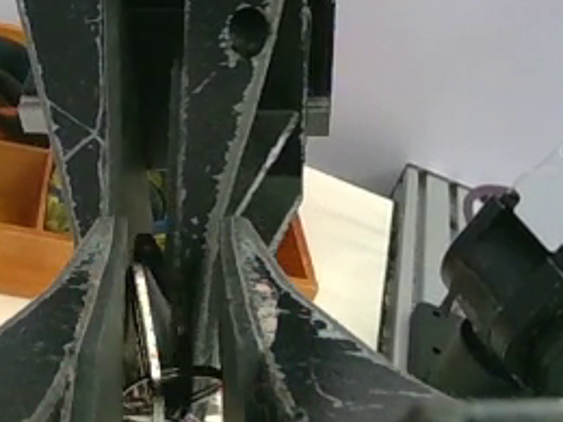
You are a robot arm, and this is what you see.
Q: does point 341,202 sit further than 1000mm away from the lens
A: no
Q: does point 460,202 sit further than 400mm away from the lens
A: yes
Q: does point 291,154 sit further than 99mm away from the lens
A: yes
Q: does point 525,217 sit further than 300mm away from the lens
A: yes
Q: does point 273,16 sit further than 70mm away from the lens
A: yes
